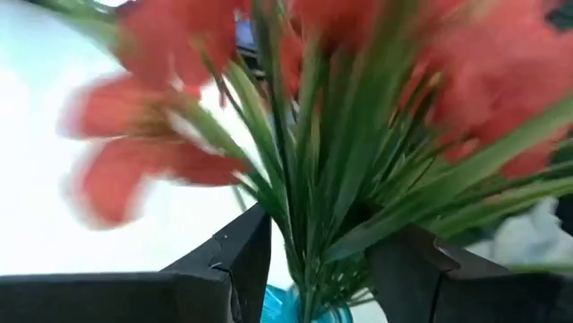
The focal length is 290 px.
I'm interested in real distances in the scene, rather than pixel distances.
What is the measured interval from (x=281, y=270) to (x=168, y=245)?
0.131 meters

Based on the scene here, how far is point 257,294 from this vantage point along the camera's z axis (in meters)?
0.081

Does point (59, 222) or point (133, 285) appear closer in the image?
point (133, 285)

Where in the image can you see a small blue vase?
(337, 316)

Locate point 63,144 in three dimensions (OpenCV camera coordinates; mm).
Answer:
(-263, -23, 333)

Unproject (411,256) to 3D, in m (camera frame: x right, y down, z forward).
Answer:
(0.029, 0.022, 0.069)

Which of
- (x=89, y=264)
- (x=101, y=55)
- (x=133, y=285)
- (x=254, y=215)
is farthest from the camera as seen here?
(x=101, y=55)

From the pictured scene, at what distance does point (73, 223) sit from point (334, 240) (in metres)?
0.281

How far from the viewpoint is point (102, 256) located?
0.861 ft

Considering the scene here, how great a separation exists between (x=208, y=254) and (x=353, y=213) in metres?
0.052

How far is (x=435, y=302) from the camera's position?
6.0 centimetres

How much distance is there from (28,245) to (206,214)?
164mm

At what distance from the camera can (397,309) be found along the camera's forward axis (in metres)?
0.077

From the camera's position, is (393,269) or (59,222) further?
(59,222)

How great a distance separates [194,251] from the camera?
0.222 feet

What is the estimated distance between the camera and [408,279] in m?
0.070

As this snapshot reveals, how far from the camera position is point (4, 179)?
27.2 cm

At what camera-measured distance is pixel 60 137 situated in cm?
33.9
